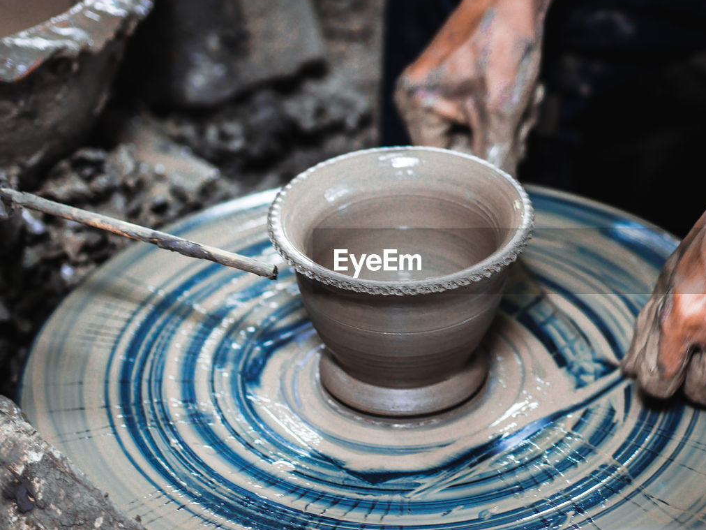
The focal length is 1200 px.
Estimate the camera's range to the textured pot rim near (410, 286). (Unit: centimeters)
~59.7 centimeters
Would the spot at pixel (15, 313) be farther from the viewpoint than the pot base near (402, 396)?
yes
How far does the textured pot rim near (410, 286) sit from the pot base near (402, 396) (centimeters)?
~9.5 centimeters
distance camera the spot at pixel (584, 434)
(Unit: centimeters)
~65.4 centimeters
